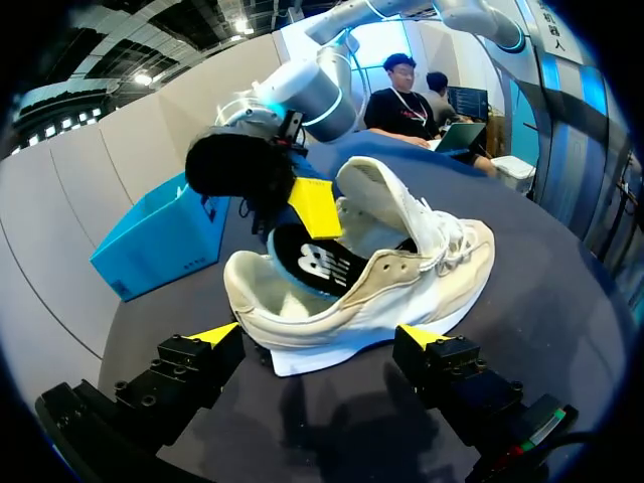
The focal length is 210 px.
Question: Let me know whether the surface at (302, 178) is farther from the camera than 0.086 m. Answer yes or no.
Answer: Yes.

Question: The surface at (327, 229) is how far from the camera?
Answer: 0.132 m.

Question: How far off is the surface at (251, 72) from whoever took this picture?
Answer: 1.576 m.

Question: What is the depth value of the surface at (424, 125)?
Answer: 1.157 m.

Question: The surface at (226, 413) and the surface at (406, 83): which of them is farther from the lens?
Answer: The surface at (406, 83).

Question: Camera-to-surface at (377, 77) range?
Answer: 1.400 m.

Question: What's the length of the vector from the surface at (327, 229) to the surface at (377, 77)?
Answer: 2.023 m.

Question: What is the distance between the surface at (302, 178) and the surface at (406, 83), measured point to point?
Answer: 1.522 m.

